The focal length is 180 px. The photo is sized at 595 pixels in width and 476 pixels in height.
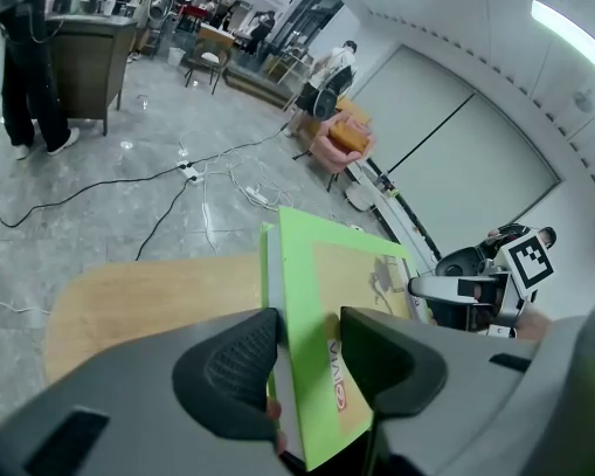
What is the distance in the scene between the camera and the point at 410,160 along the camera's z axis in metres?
2.544

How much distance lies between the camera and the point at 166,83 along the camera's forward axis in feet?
4.996

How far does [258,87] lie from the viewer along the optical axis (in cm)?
293.8

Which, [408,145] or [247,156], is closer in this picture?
[247,156]

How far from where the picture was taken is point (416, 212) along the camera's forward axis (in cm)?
260.4

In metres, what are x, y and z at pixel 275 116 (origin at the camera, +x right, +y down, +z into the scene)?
(-0.431, -2.217, 2.825)

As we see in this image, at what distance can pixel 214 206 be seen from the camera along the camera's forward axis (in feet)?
3.794

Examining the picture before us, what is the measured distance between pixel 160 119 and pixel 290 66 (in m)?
4.045

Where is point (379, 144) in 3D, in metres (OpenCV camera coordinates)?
(1.546, -1.763, 2.897)

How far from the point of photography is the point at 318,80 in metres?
1.879

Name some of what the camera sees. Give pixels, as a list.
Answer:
- book [322,278]

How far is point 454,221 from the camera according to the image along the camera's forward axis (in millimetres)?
2182

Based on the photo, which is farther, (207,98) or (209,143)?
(207,98)

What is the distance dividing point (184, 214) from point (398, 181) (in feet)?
10.356

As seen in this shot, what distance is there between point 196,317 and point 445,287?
1.711 feet

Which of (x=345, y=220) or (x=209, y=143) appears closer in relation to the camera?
(x=209, y=143)

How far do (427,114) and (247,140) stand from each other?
298.0 centimetres

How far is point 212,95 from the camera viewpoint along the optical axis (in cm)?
198.5
